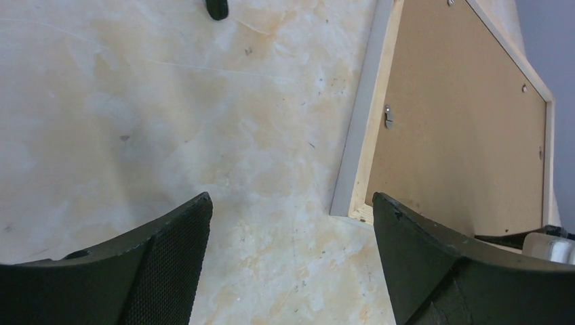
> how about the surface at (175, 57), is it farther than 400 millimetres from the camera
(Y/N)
N
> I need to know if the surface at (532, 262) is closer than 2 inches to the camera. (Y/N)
N
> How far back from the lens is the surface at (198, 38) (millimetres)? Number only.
188
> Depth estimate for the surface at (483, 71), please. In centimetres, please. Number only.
39.7
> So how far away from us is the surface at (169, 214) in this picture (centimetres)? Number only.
11.0
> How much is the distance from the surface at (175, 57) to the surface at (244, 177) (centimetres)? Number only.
8.6
